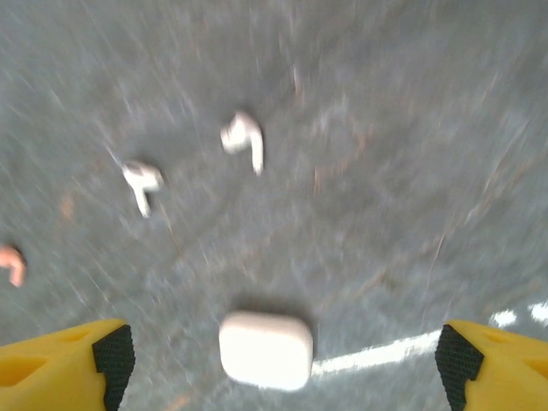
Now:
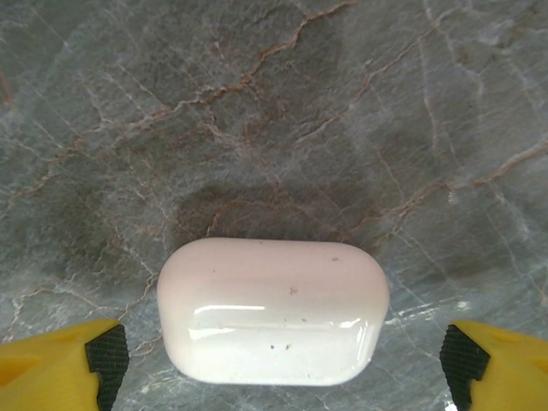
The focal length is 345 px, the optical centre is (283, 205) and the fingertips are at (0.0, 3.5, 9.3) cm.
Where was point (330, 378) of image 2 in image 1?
[289, 388]
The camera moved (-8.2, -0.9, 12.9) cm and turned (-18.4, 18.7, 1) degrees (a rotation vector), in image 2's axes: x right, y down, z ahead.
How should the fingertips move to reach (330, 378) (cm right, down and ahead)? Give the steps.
In image 1: (289, 388)
Lens distortion: small
Without the rotation = (289, 388) rotated by (18.4, -18.7, -1) degrees = (180, 268)
Shift in x = 180 - 330 = -150 px
Pixels from centre = 180 - 283 = -103 px
Depth = (focal length · move right - pixels from centre · move ahead) / shift = (345 · (-8.2) - (-103) · 12.9) / (-150) = (-2829 - (-1328.7)) / (-150) = -1500.3 / (-150) = 10.0 cm
Right of the camera = (x - centre x) · depth / focal length = (330 - 283) · 10.0 / 345 = 1.4 cm
Down from the camera = (y - centre y) · depth / focal length = (378 - 205) · 10.0 / 345 = 5.0 cm
Offset = (right, down, depth) - fingertips = (1.4, 5.0, 10.0) - (0.0, 3.5, 9.3) = (1.4, 1.5, 0.7) cm
If I closed now, would that point be between the fingertips? maybe
